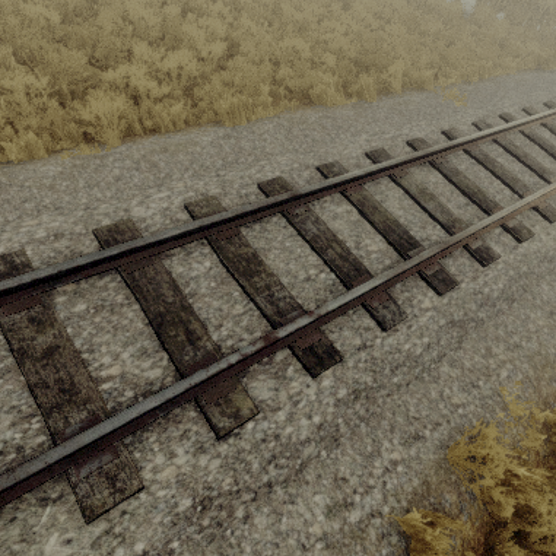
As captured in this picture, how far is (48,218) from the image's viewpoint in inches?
200

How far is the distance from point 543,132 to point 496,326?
5928 mm

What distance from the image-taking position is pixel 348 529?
397 centimetres

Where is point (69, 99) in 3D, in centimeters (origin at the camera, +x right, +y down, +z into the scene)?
(-307, -267, 702)

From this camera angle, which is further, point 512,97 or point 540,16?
point 540,16

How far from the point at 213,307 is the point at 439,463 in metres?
2.64

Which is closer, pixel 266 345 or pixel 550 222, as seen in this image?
pixel 266 345

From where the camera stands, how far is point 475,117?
8884 mm

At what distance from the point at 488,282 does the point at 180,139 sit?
4.63 metres

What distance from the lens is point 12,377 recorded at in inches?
156

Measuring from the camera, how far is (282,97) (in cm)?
858

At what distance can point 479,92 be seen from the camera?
10089 mm

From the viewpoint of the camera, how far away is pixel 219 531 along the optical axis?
3.76 meters

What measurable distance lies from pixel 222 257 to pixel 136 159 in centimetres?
199

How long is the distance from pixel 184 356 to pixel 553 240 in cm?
592

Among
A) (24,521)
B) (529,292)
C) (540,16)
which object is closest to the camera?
(24,521)

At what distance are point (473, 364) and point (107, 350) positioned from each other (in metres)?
3.86

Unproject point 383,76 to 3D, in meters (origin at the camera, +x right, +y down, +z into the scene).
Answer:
(2.26, -4.33, 9.48)

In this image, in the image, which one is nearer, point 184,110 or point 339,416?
point 339,416

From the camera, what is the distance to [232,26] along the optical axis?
10.1m

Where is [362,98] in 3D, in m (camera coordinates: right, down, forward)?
(1.72, -3.64, 9.01)

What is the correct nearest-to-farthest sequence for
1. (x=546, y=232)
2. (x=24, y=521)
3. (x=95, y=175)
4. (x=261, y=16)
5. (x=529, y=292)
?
1. (x=24, y=521)
2. (x=95, y=175)
3. (x=529, y=292)
4. (x=546, y=232)
5. (x=261, y=16)

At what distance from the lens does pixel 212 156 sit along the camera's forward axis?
6424 millimetres
